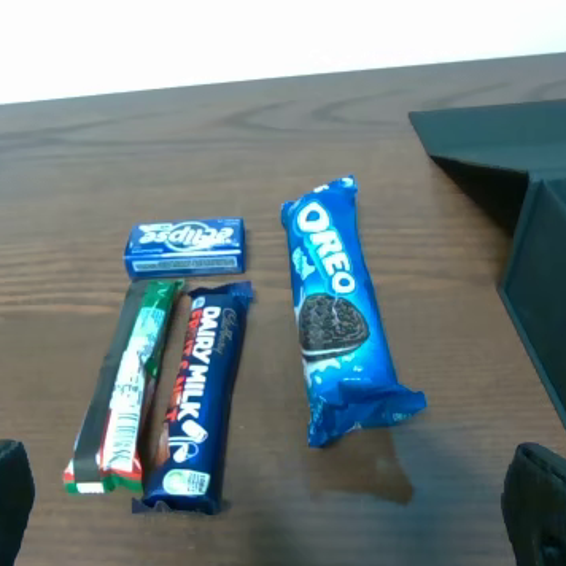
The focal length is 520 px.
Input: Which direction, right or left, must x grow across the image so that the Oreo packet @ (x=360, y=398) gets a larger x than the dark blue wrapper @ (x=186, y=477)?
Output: Right
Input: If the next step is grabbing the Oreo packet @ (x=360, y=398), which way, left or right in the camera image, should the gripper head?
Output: Right
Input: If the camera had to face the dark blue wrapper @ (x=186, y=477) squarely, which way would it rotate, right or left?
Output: Left
